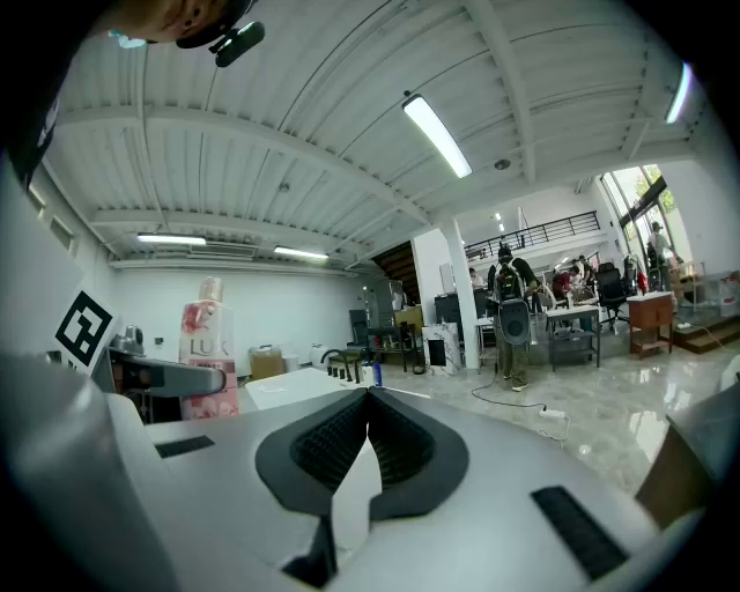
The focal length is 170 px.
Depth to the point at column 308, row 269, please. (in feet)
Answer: Approximately 14.2 feet.
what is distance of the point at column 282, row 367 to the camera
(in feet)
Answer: Approximately 10.7 feet.
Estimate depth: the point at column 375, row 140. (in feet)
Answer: Approximately 4.9 feet.
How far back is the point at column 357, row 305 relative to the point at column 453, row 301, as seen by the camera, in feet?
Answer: Approximately 8.6 feet.
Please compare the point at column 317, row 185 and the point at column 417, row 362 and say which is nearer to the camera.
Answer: The point at column 317, row 185.
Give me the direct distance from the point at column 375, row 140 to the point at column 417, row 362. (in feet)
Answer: Approximately 11.7 feet.
